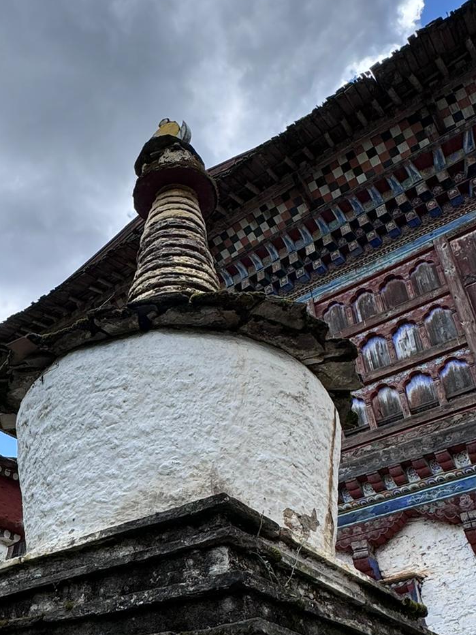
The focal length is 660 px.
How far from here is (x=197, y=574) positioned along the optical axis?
79.0 inches

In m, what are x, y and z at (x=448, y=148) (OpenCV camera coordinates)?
(2.78, -2.23, 9.33)

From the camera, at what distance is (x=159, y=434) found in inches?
102

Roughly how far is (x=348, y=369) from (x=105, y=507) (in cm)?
136

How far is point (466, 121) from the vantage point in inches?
357

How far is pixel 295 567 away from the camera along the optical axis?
2184 millimetres

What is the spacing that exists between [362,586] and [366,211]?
7.81 meters

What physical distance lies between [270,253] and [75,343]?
7710mm

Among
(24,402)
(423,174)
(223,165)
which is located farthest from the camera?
(223,165)

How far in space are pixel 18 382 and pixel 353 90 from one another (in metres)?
7.08

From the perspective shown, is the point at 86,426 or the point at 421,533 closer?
the point at 86,426

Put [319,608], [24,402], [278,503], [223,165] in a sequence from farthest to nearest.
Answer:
[223,165] > [24,402] > [278,503] > [319,608]

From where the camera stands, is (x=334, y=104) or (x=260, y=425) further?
(x=334, y=104)

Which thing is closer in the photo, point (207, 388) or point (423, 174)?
point (207, 388)

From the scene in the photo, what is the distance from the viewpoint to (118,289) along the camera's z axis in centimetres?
1066

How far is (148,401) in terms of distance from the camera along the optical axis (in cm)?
268

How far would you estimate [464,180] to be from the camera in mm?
9377

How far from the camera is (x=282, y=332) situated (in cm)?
298

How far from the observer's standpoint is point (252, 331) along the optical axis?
294 centimetres

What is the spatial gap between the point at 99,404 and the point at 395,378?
6.65m

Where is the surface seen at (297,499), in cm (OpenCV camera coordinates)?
(24, 73, 264)

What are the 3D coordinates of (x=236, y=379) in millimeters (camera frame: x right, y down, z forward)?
(-9, 264, 2764)

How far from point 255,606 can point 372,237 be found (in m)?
8.55
